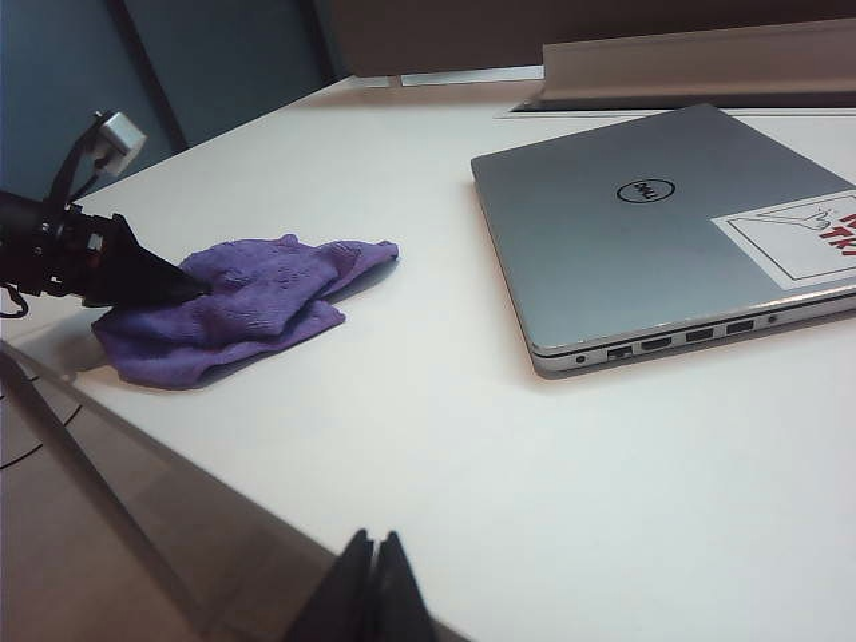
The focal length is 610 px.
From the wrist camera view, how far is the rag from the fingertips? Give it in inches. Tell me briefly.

Distance from the fingertips to the rag: 13.5 in.

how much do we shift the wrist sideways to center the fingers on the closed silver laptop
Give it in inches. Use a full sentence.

With respect to the gripper tips, the lateral displacement of the closed silver laptop is 5.9 in right.

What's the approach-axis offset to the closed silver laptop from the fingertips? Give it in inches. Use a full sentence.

In the gripper's forward direction, the gap from the tips to the closed silver laptop measures 12.7 in.

